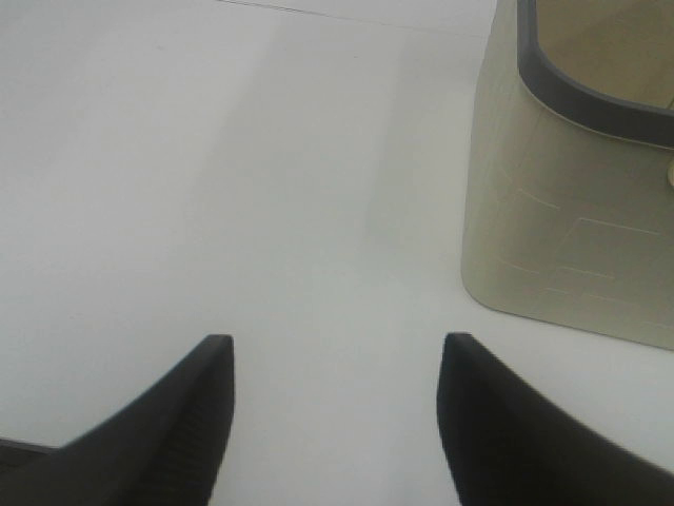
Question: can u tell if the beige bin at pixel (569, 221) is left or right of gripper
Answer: right

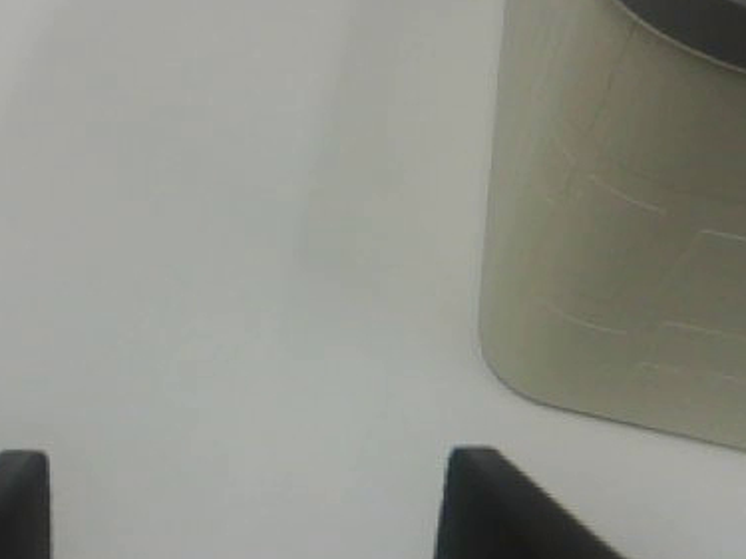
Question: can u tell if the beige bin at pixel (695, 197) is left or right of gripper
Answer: right

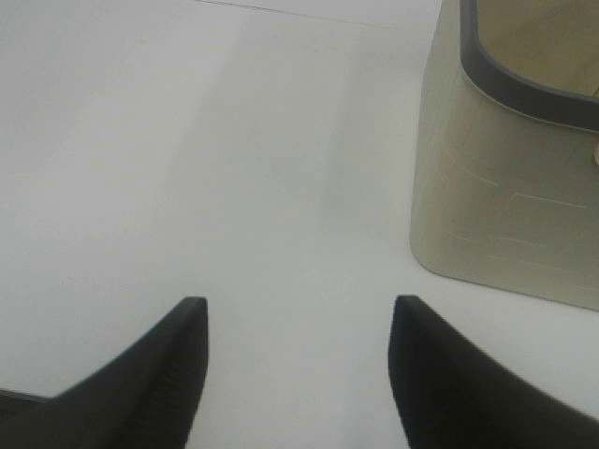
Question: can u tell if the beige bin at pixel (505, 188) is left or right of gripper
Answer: right

